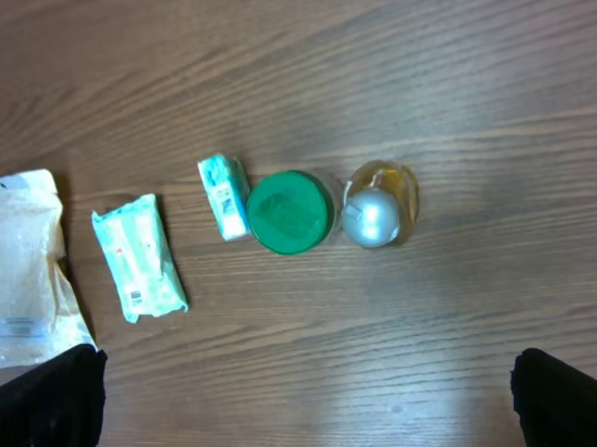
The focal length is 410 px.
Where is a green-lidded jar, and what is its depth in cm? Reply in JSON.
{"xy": [295, 199], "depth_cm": 31.3}
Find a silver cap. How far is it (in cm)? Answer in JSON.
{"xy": [370, 213], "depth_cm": 21.6}
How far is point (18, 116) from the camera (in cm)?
47.4
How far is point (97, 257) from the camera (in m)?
0.47
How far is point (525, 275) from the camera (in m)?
0.35
